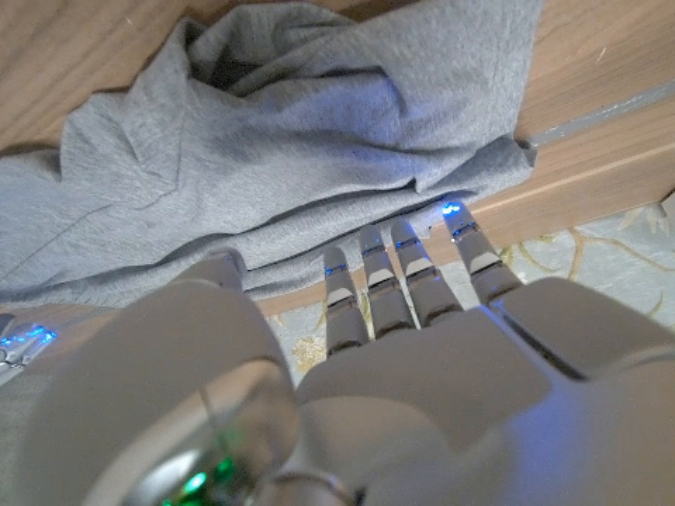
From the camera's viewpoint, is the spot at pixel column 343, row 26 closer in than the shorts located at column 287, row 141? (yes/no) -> yes
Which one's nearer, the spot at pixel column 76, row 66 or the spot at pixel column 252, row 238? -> the spot at pixel column 76, row 66
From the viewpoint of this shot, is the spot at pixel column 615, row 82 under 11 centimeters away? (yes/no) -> no
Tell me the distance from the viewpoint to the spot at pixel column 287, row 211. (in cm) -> 26.4 centimeters
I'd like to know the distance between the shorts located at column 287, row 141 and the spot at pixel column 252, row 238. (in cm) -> 11.8 centimeters
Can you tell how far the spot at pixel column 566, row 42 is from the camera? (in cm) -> 17.2 centimeters
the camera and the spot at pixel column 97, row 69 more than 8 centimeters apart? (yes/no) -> yes
